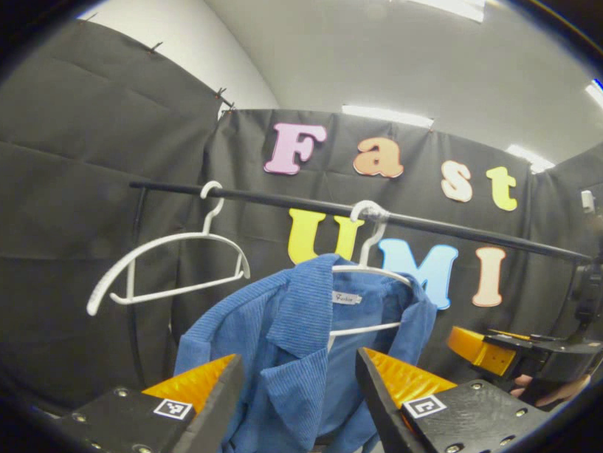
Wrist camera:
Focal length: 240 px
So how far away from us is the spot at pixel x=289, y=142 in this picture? Approximately 113.8 cm
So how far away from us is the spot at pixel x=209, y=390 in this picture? Approximately 8.3 cm
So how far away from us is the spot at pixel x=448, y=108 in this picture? Approximately 209.0 cm
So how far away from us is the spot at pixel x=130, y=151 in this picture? Approximately 72.4 cm
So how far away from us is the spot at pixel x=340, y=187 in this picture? Approximately 109.2 cm
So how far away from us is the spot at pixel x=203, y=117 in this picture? Approximately 109.6 cm
